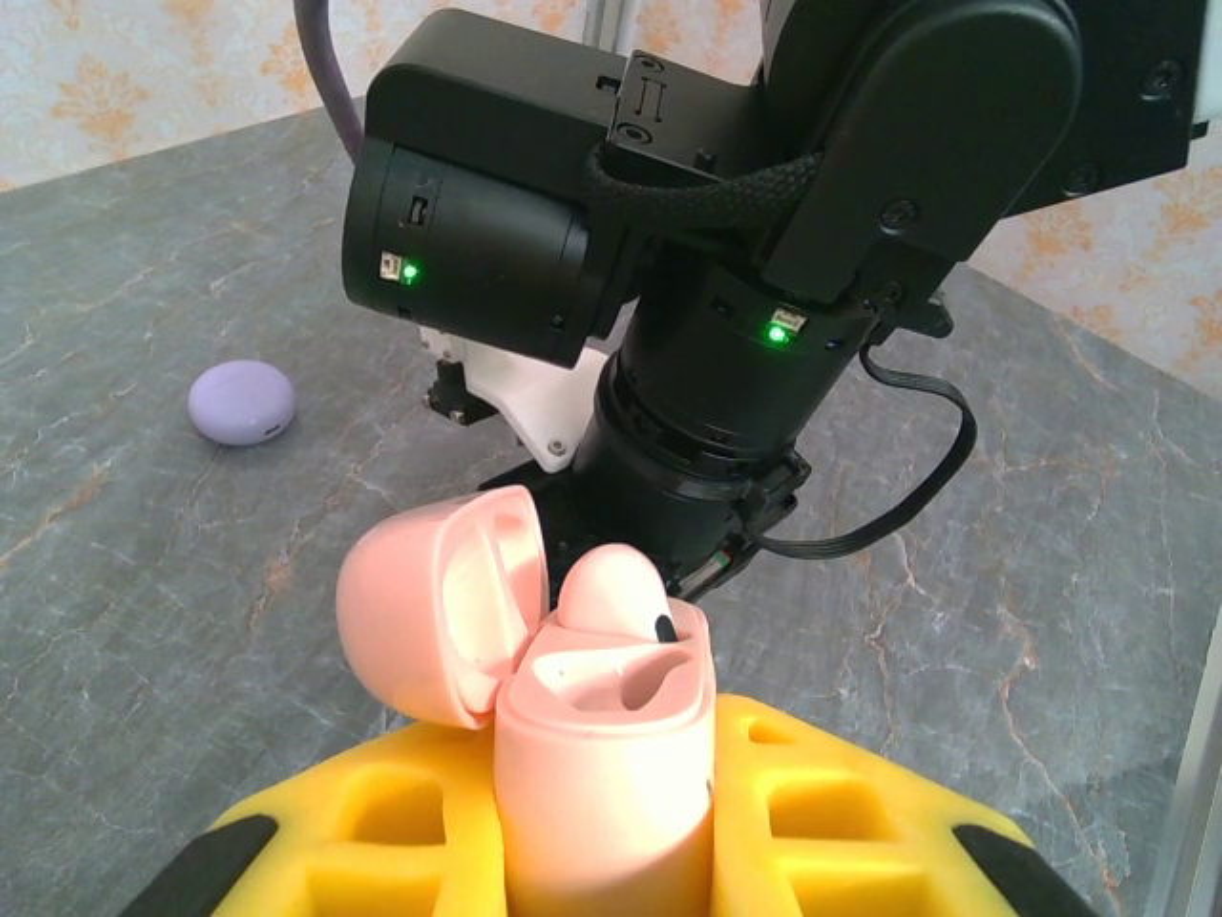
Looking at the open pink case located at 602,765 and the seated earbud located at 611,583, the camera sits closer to the open pink case.
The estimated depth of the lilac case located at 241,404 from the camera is 366 mm.
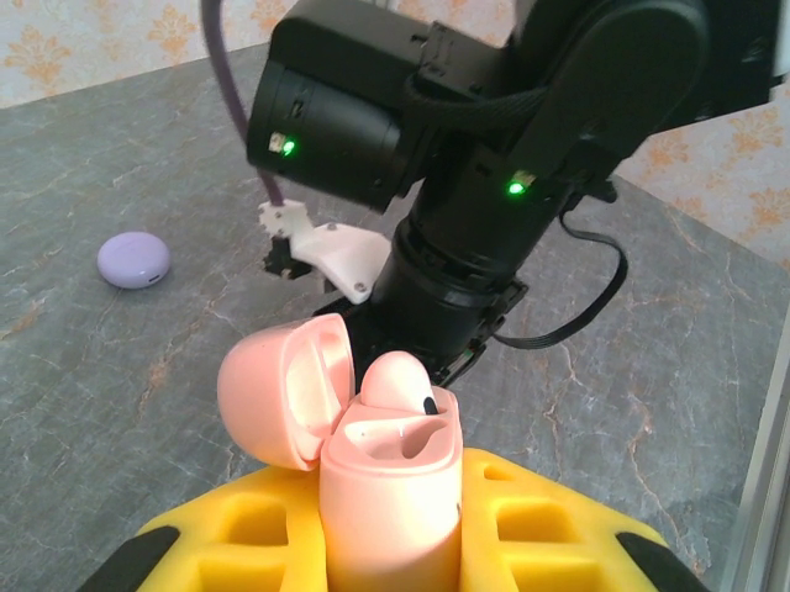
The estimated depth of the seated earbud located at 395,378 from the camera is 81 mm.
